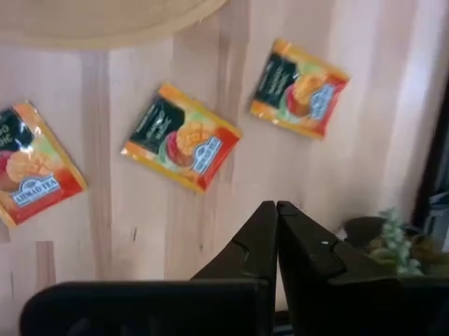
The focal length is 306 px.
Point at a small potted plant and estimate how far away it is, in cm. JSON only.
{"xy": [404, 247], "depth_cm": 26.1}
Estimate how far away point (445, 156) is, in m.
0.320
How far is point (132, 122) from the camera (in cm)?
23.8
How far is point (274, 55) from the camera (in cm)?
25.4
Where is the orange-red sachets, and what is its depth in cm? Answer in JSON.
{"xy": [181, 137], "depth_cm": 24.9}
